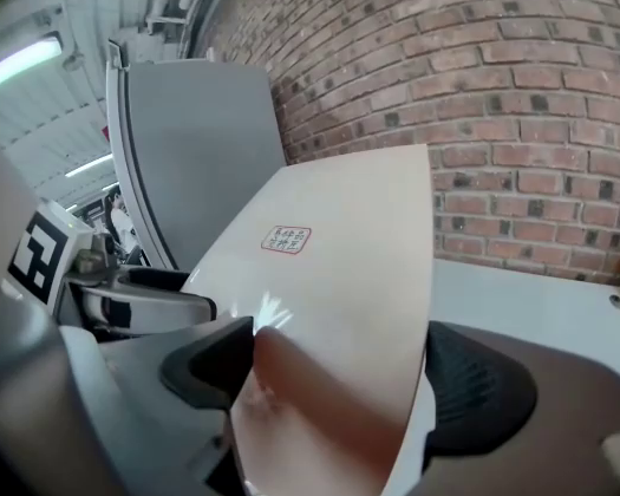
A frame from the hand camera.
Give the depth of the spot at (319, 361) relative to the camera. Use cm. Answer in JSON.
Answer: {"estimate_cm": 7.7}
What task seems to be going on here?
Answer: Gripping or handling a glossy, curved cream-coloured object.
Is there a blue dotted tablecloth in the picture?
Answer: No, there isn't one.
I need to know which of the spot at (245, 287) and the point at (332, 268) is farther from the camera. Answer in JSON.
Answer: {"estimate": "spot at (245, 287)"}
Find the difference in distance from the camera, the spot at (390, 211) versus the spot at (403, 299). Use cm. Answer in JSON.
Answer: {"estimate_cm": 2.9}
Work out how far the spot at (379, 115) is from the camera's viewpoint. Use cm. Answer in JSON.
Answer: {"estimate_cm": 38.2}
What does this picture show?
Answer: Dark gripper fingers are around a glossy, curved cream-coloured object with a small red-bordered label, with a white surface, a brick wall and a grey panel behind it.
